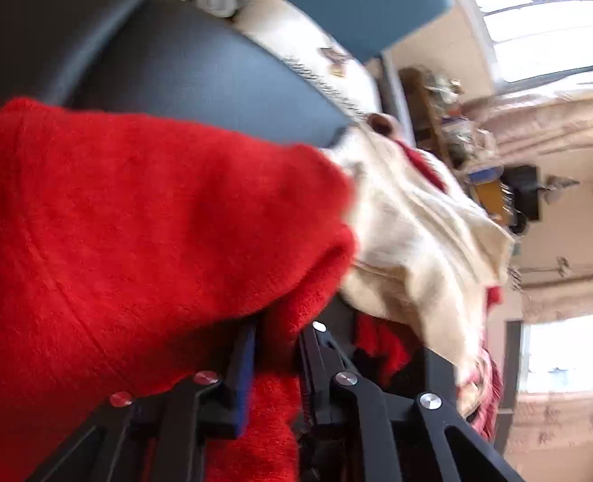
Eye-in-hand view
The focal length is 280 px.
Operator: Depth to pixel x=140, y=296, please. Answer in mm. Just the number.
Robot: 103
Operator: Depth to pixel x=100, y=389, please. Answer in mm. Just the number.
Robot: 88
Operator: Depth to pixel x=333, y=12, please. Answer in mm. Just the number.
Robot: 607
